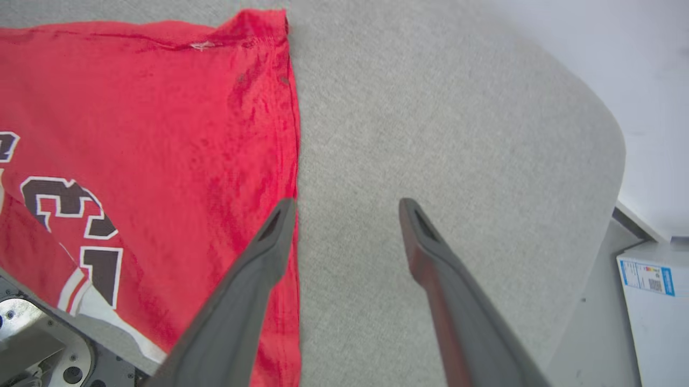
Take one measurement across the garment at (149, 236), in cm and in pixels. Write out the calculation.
Real size: about 28.3 cm
Edge pixels: (149, 24), (149, 356)
Size in the image = 356 - 24 = 332 px
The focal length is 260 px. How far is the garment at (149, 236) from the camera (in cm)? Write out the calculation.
Distance from the camera = focal length * real size / size in the image = 260 * 28.3 / 332 = 22.2 cm
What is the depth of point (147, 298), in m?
0.199
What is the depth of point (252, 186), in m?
0.220
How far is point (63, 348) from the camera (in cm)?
38.2
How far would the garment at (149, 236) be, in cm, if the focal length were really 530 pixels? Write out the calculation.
Distance from the camera = focal length * real size / size in the image = 530 * 28.3 / 332 = 45.2 cm
